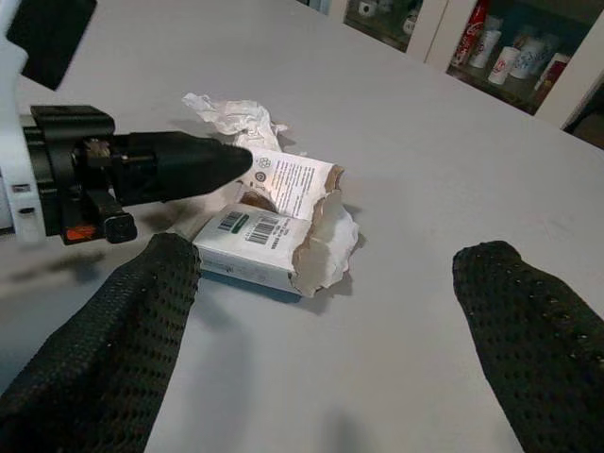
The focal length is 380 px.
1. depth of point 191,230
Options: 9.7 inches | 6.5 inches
9.7 inches
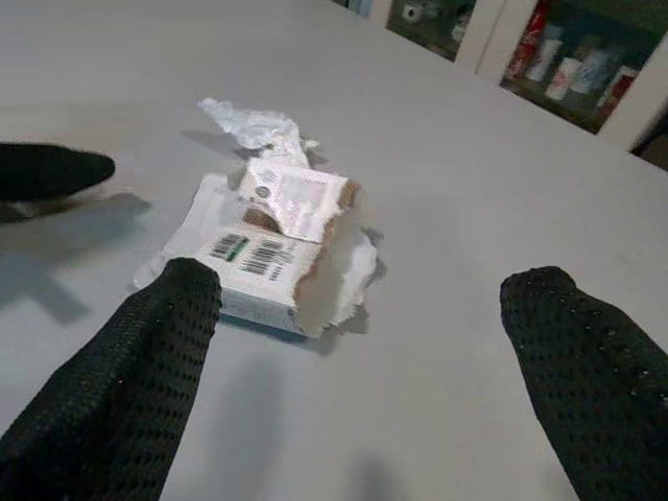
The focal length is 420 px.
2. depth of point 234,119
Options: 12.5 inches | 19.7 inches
12.5 inches
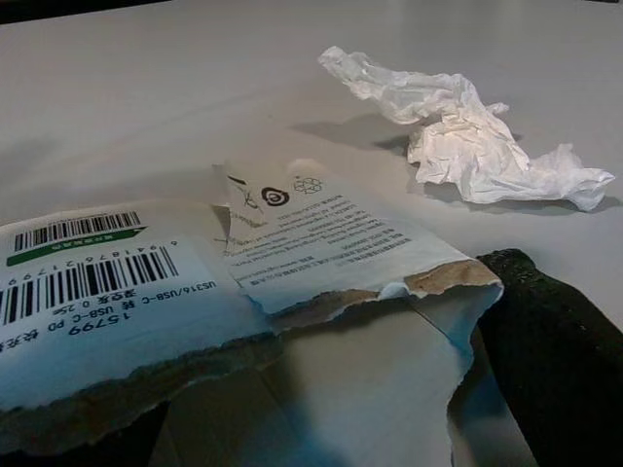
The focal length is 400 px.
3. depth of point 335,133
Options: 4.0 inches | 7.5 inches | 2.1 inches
7.5 inches
